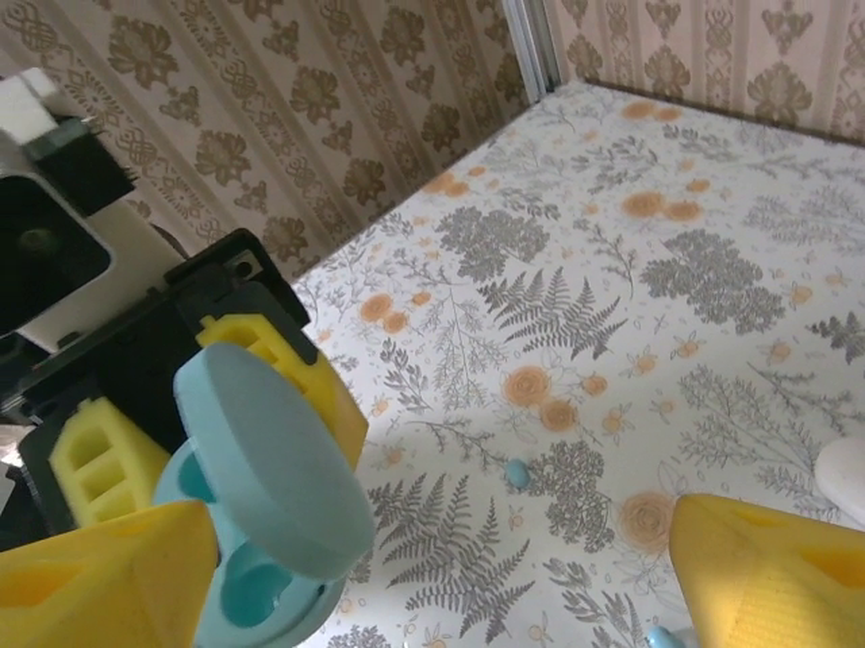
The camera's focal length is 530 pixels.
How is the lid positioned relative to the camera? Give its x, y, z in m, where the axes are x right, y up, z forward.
-0.030, -0.024, 0.094
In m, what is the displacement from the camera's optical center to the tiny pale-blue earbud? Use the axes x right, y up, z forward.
0.061, -0.113, 0.398
